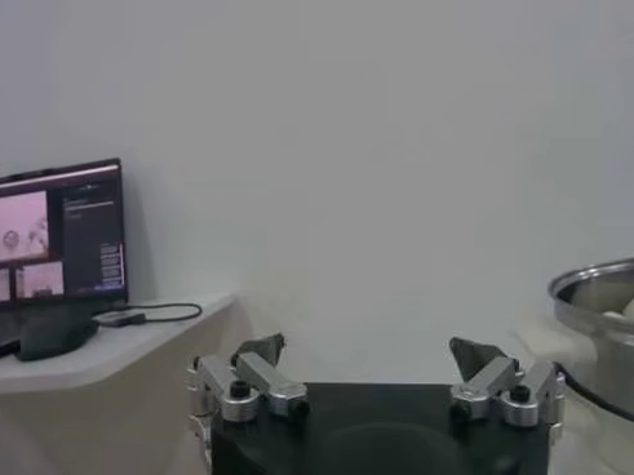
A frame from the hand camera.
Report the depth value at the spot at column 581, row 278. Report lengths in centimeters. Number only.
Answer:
43.5
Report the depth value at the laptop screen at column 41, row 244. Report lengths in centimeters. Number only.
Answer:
80.3
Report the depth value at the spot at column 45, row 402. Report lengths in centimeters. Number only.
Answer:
88.4
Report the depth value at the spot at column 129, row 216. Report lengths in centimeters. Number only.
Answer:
80.3
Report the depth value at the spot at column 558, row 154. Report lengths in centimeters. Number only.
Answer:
61.5
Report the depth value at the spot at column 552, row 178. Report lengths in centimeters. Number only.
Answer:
61.9
